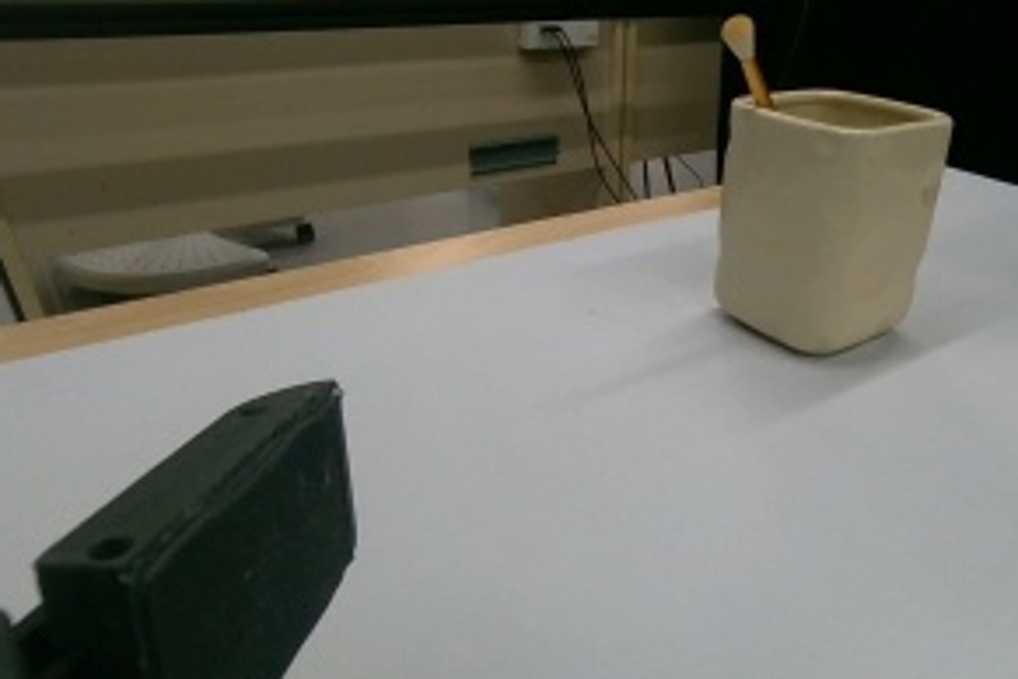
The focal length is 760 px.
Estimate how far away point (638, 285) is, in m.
0.434
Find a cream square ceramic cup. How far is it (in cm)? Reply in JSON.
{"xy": [834, 176], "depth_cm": 31.4}
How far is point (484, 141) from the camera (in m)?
1.558
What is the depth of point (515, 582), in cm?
23.1
